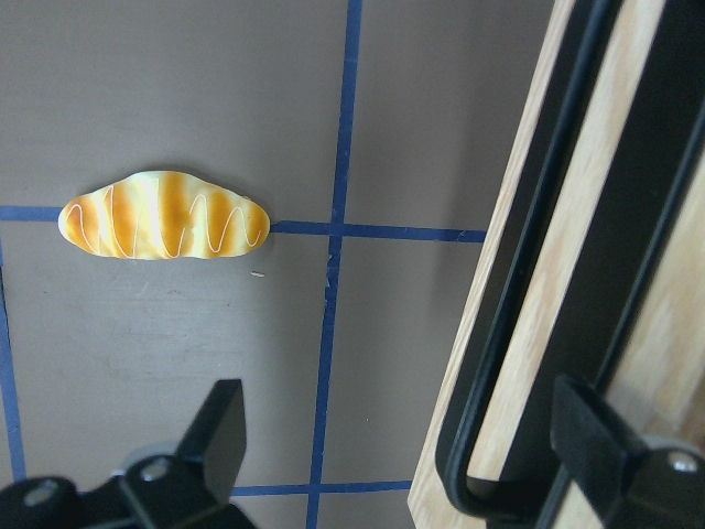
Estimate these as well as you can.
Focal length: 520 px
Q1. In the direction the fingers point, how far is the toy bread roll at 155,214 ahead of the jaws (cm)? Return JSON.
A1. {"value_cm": 16.7}

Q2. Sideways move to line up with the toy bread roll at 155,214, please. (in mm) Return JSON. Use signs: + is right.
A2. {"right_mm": -143}

